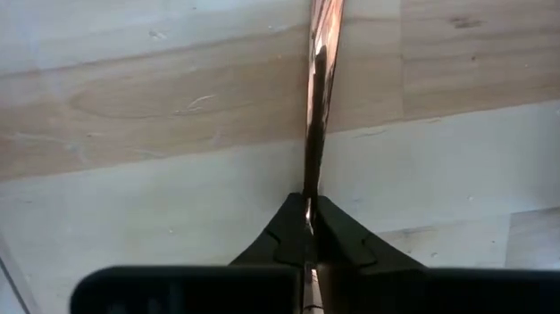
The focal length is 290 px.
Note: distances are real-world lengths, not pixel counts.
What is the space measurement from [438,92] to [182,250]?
0.366 feet

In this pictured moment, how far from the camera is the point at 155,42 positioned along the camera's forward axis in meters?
0.092

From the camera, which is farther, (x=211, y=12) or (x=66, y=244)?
(x=66, y=244)

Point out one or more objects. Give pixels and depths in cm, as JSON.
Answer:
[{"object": "thin shiny wrapper", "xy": [320, 103], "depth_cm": 9.8}]

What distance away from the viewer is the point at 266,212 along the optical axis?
11.1 centimetres

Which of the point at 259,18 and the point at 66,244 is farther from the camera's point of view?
the point at 66,244

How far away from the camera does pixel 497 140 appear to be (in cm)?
10.4

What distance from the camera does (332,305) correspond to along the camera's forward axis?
0.074 m

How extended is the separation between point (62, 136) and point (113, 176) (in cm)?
2.1

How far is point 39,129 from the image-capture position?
0.100m

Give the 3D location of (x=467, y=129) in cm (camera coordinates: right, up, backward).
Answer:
(6.7, 1.0, -10.2)

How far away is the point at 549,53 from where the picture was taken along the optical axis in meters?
0.094

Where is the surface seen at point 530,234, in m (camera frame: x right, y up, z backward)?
(0.102, -0.031, -0.116)

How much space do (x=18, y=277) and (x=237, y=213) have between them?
95 mm

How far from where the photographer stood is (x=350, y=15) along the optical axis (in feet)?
0.296

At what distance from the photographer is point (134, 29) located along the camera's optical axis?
0.297 ft

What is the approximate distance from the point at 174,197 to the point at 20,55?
0.066 metres
